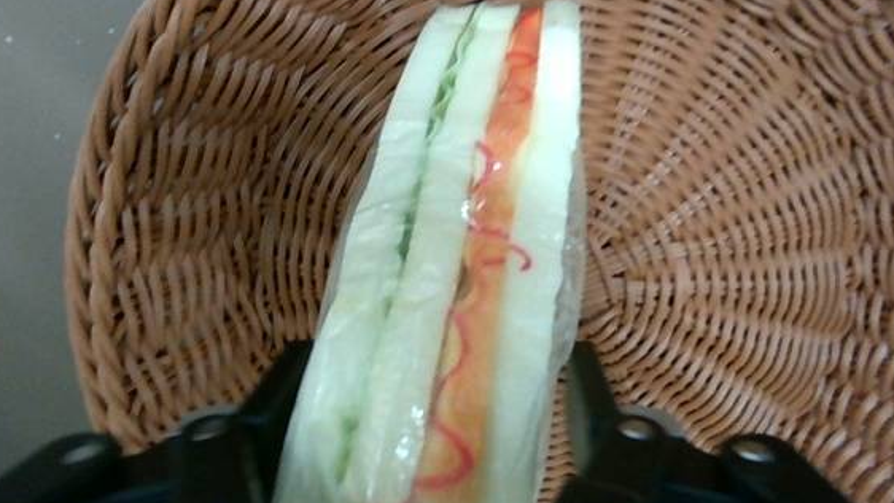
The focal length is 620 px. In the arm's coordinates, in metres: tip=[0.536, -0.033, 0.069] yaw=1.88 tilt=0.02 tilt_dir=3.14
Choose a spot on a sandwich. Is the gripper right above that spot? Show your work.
Sandwich: pixel (454, 303)
Going straight down, the gripper lands at: (445, 366)
Offset right in the picture ≈ 0.004 m
Offset up in the picture ≈ 0.029 m
Picture right, in the arm's axes = (cos(yaw), sin(yaw)) = (cos(1.88), sin(1.88)) = (-0.304, 0.953)
Picture up, in the arm's axes = (-sin(yaw), cos(yaw)) = (-0.953, -0.304)
Move = offset right × picture right + offset up × picture up = 0.004 × (-0.304, 0.953) + 0.029 × (-0.953, -0.304) = (-0.029, -0.005) m
New position = tip + move = (0.536, -0.033) + (-0.029, -0.005) = (0.507, -0.038) m
Length of the move = √((-0.029)² + (-0.005)²) = 0.029 m
Lined up (within 0.02 m)? 0.029 ≥ 0.02, so no
